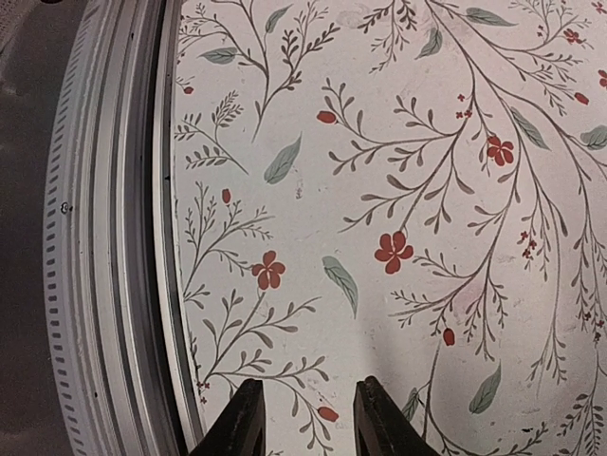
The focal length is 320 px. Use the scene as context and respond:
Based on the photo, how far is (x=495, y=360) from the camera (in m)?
0.123

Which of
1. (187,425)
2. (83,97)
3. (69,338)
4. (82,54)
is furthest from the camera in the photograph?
(82,54)

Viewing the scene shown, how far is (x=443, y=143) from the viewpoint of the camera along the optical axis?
145 mm

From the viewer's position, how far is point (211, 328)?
0.554 ft

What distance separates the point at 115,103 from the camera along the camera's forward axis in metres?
0.226

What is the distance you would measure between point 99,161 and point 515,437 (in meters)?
0.329

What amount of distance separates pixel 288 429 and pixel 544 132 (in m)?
0.204

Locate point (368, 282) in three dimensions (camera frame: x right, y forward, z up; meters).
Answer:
(0.030, 0.147, -0.026)

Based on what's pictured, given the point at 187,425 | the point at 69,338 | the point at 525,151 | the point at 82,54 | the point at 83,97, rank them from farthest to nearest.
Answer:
1. the point at 82,54
2. the point at 83,97
3. the point at 69,338
4. the point at 187,425
5. the point at 525,151

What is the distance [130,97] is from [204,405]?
23.2cm

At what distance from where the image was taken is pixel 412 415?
13.1 cm

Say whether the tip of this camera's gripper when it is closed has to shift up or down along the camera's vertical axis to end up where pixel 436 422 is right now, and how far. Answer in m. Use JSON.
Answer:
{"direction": "down", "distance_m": 0.041}

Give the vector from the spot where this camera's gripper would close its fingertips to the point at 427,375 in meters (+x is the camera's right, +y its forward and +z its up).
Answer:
(0.056, 0.039, -0.017)

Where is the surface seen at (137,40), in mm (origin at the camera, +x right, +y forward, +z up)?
(-153, 233, 169)

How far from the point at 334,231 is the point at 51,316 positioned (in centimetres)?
25.9

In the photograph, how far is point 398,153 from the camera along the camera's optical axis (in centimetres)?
15.1

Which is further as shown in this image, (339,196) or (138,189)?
(138,189)

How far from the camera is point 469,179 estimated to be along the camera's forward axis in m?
0.139

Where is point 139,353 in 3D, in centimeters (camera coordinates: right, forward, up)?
(-11.0, 18.5, -8.5)

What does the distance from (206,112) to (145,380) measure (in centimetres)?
18.1

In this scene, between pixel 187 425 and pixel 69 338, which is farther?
pixel 69 338

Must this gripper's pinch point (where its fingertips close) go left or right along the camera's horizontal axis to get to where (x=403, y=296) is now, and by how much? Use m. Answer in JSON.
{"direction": "right", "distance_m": 0.044}

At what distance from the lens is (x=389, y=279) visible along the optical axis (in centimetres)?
14.4

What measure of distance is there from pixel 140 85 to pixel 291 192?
17.3 centimetres

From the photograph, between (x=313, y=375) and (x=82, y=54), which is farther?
(x=82, y=54)

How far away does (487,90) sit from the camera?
140 mm

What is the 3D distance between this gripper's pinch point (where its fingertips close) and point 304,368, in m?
0.060
